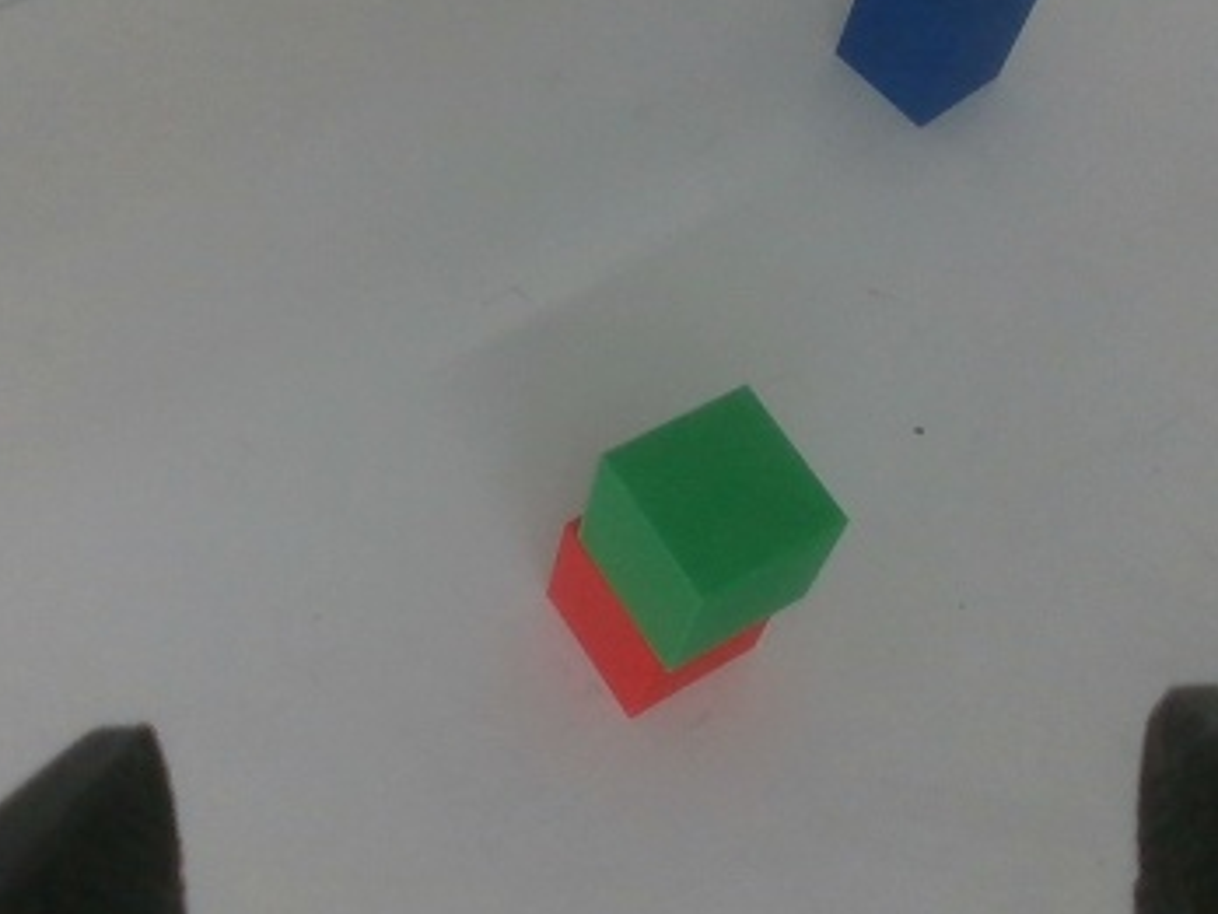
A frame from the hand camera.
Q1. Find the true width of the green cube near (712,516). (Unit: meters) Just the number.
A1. 0.066

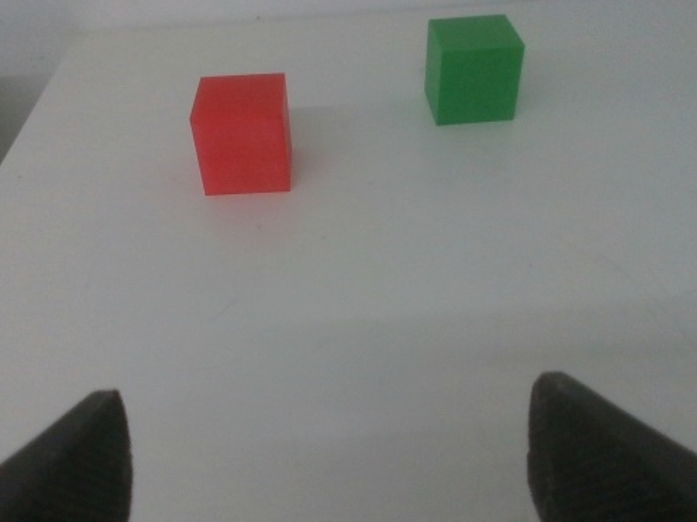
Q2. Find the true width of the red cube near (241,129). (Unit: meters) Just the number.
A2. 0.052

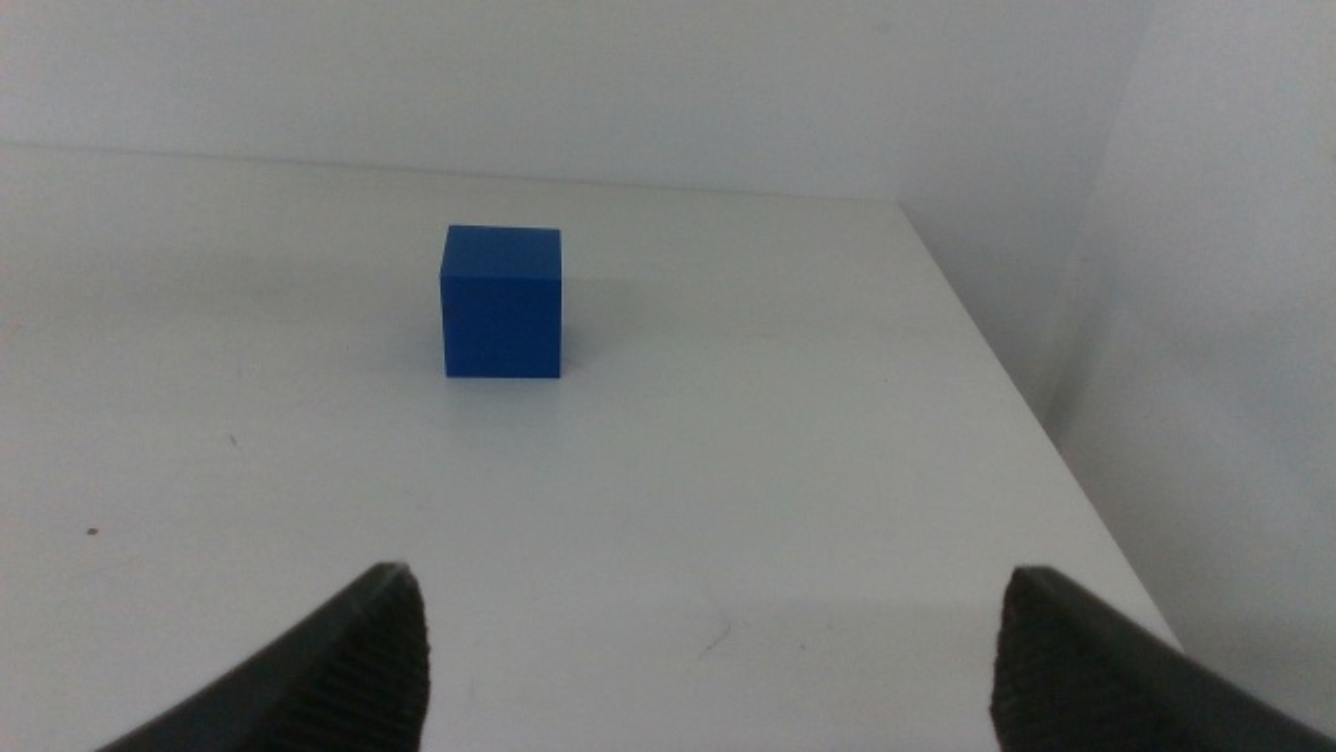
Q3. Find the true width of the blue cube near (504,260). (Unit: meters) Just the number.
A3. 0.051

